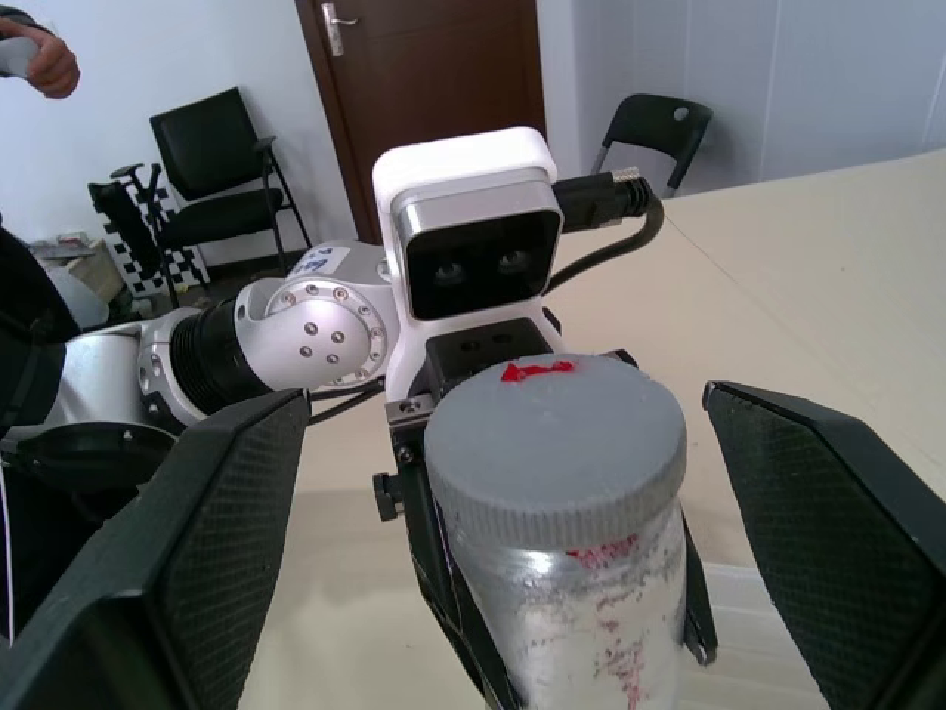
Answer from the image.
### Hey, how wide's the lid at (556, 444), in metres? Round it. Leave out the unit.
0.04

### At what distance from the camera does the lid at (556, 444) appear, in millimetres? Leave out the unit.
94

